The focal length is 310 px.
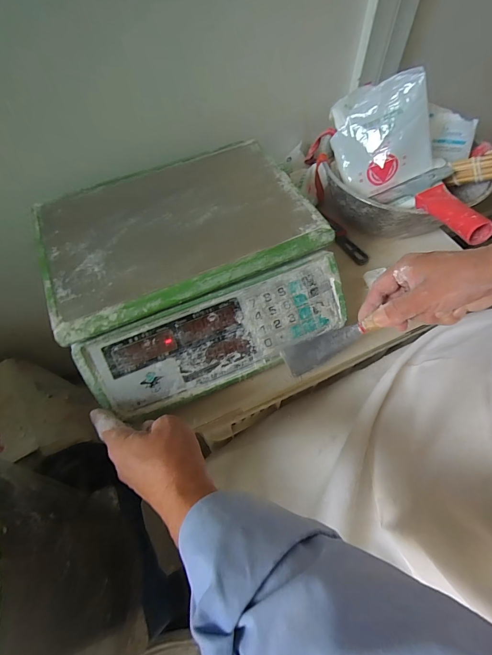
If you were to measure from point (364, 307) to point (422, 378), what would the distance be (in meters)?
0.107

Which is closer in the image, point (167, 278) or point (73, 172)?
point (167, 278)

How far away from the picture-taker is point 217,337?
1.190ft

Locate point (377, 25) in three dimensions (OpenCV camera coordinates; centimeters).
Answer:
(19.4, -44.4, 46.1)

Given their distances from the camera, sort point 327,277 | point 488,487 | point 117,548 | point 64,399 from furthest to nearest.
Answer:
1. point 64,399
2. point 117,548
3. point 327,277
4. point 488,487

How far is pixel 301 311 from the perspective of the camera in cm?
38.2

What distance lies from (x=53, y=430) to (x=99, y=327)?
1.161 feet

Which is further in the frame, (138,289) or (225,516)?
(138,289)

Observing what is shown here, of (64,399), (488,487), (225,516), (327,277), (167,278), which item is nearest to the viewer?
(225,516)

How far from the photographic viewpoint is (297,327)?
15.02 inches

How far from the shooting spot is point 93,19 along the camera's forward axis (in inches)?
12.16

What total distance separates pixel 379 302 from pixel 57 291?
0.349 metres

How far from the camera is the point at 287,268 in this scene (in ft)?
1.235

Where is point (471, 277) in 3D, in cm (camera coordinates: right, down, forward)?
(19.6, -4.4, 27.4)

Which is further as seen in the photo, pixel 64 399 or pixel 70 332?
pixel 64 399

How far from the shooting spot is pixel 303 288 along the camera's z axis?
38.2cm

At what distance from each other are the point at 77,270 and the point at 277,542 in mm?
329

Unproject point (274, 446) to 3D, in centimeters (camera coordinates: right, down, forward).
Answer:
(3.8, 15.6, 41.0)

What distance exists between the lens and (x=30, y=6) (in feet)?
0.983

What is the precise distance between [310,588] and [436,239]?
51.3cm

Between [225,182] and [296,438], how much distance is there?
0.348 m

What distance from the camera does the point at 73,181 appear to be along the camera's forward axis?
0.544 metres

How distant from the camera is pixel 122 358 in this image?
1.123 feet
